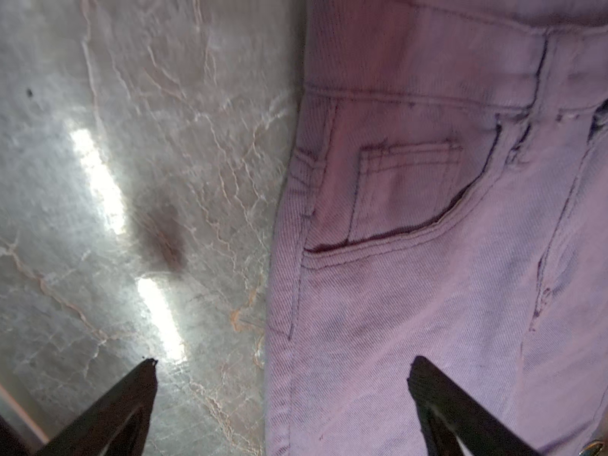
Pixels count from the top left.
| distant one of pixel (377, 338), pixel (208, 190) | pixel (377, 338) |
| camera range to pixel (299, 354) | 15.7cm |
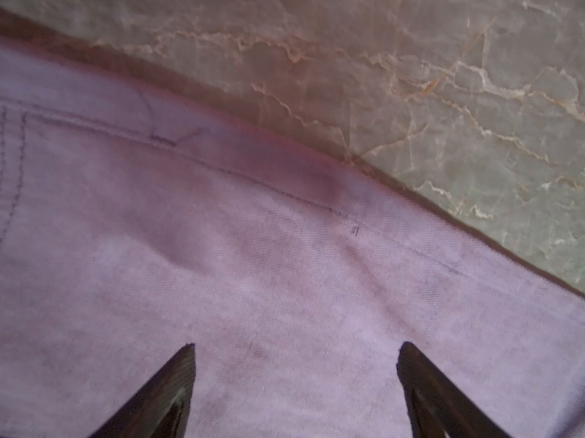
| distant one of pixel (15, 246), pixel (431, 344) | pixel (431, 344) |
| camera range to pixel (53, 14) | 10.1cm |
